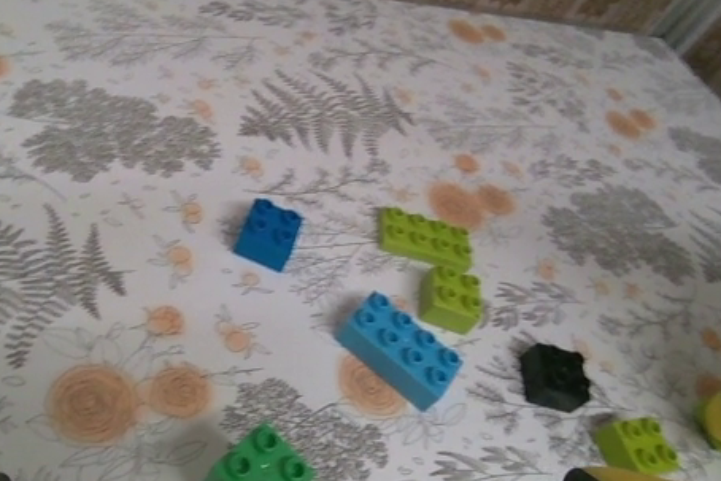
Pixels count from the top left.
Not the length, the width: how wide is the light green lego brick at (450,294)?
Options: 4 cm | 6 cm | 1 cm | 2 cm

4 cm

